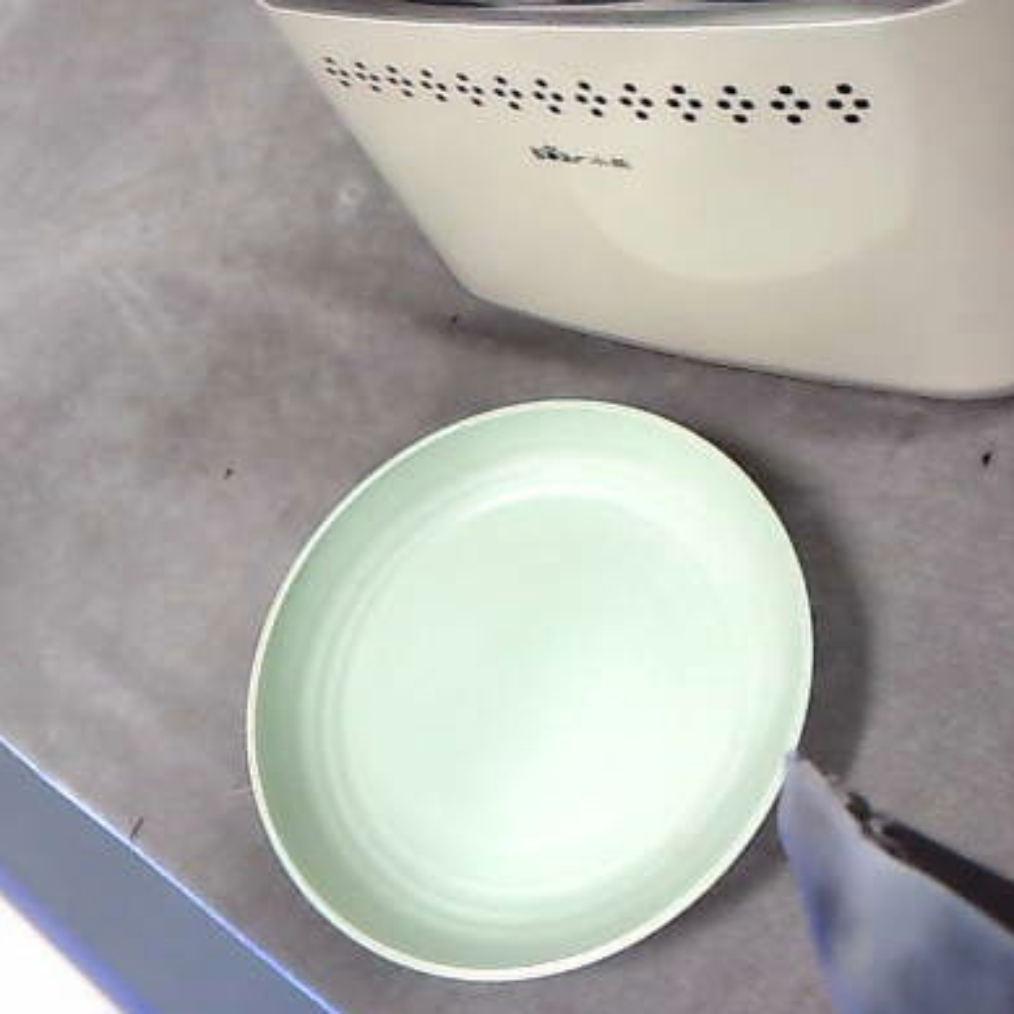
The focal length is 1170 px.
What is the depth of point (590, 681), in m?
0.39
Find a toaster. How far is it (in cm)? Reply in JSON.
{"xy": [765, 170], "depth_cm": 29.3}
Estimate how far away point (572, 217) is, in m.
0.36
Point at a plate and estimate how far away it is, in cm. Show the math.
Position in the image: (530, 676)
Edge pixels: (394, 961), (664, 420)
Apparent size = sqrt((664 - 394)**2 + (961 - 420)**2) = 605 px
True size ~ 19.5 cm
Distance = focal length * true size / apparent size = 1170 * 19.5 / 605 = 37.7 cm
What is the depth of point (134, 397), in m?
0.57
